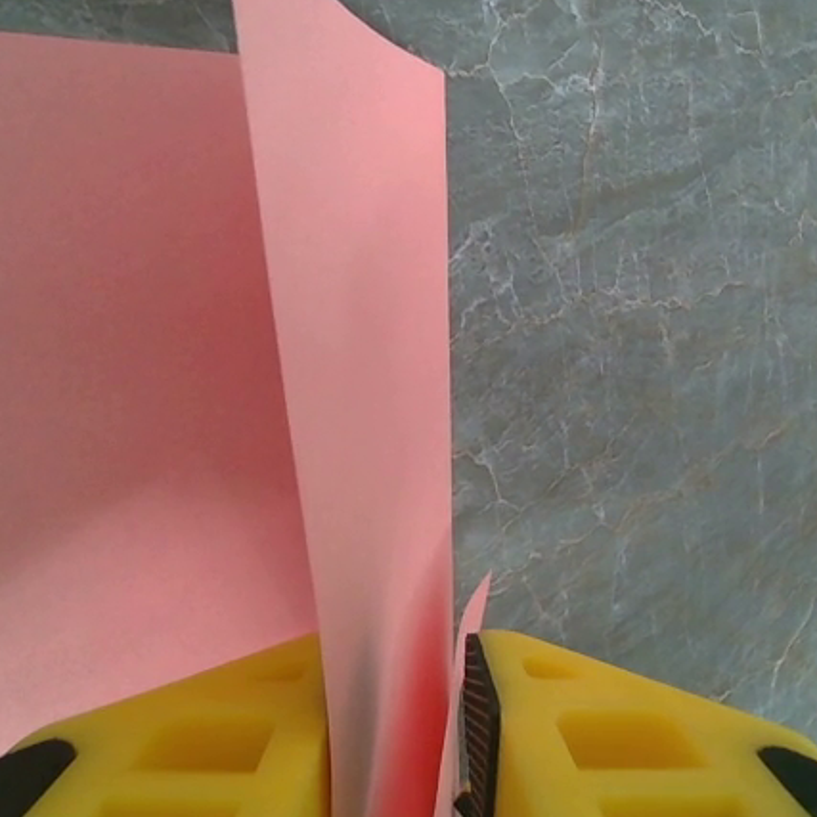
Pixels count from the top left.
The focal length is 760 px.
For a student exercise: find the displacement, in the gripper frame, from the fingertips to the pink paper near <54, 201>. Answer in cm.
Left by 5.0 centimeters / up by 5.0 centimeters / forward by 3.4 centimeters.
